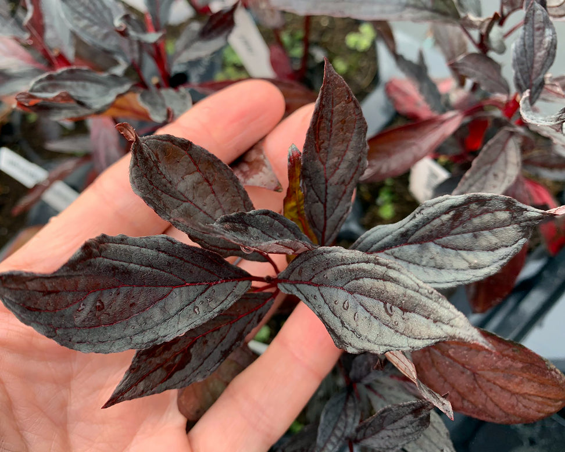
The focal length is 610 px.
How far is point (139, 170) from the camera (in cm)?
17.7
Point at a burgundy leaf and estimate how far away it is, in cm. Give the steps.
Pixel: (372, 301)
Edges: (285, 269), (476, 339)
Size in the image = √((476 - 285)² + (339 - 269)²) = 203 px
Real size ≈ 5.7 cm
Depth = focal length × real size / size in the image = 610 × 5.7 / 203 = 17.1 cm
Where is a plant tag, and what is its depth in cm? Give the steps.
Pixel: (426, 178)
Edges: (415, 197), (435, 161)
Size in the image = √((435 - 415)² + (197 - 161)²) = 41 px
Real size ≈ 2.2 cm
Depth = focal length × real size / size in the image = 610 × 2.2 / 41 = 32.7 cm
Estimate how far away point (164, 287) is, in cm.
18.4
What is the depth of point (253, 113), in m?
0.25
